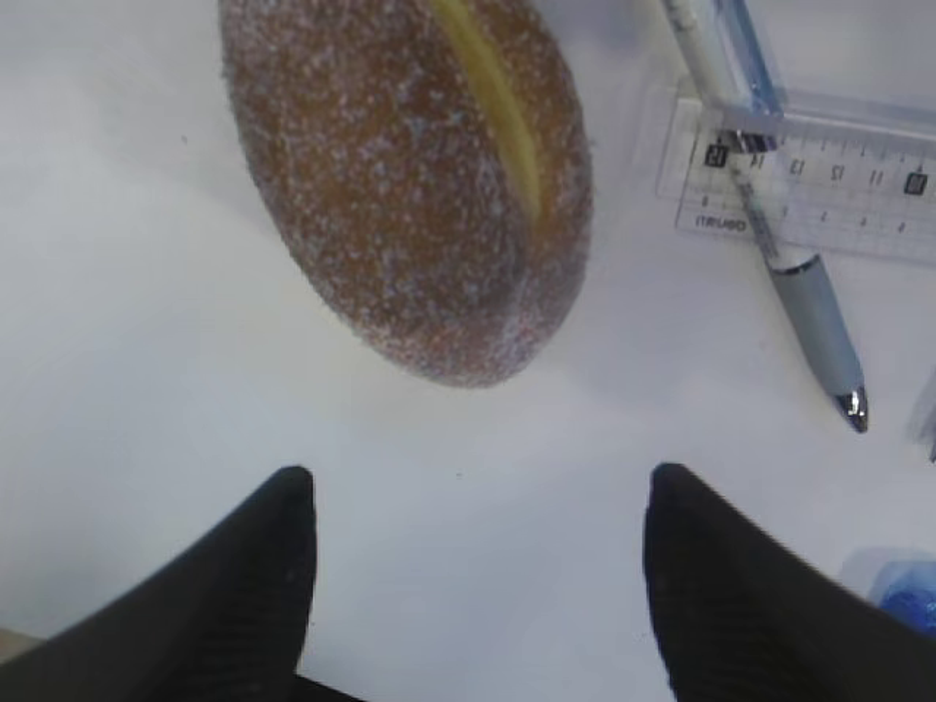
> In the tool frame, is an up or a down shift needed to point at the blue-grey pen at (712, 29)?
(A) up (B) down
A
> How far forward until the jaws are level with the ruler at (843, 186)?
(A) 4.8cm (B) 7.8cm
B
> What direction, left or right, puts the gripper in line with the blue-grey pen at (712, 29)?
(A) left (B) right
B
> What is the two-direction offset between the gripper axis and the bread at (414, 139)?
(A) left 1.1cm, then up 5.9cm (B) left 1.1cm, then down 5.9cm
A
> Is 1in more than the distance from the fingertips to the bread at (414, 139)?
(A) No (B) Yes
A
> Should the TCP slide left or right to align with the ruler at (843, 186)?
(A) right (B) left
A
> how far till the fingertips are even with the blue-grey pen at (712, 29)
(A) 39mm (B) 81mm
B
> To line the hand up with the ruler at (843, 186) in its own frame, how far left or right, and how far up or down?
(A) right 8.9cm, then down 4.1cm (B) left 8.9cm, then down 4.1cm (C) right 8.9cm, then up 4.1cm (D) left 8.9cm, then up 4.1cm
C
